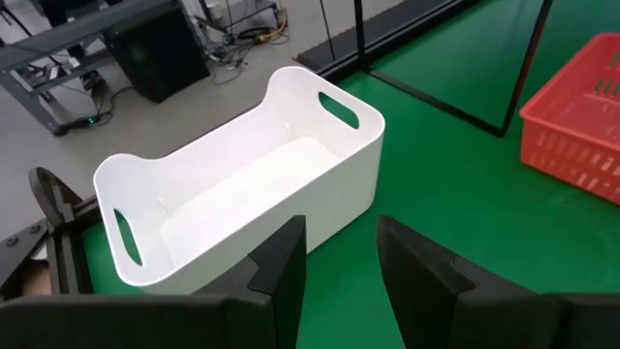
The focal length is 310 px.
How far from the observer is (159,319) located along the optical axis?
0.117 ft

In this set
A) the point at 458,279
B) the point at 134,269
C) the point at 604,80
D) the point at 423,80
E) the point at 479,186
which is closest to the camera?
the point at 458,279

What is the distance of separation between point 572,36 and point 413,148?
0.275 meters

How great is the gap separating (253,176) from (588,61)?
32.7 cm

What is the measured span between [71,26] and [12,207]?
1211 mm

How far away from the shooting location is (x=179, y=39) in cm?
222.7

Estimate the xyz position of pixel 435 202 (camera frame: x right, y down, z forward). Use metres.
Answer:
(0.103, 0.020, 0.262)

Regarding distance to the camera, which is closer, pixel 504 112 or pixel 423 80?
pixel 504 112

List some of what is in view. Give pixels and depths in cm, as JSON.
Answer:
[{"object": "white basket", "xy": [242, 179], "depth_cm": 31.3}]

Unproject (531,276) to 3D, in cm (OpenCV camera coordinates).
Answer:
(14.7, 6.6, 20.8)

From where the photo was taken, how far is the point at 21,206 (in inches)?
72.33

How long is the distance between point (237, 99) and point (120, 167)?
2009 mm

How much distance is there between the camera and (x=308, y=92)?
28.6cm

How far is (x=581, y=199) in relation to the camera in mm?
238

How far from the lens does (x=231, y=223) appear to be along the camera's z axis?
0.918ft

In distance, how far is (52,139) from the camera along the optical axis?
227.4cm

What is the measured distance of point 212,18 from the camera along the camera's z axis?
2.817 m

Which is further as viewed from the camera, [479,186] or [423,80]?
[423,80]
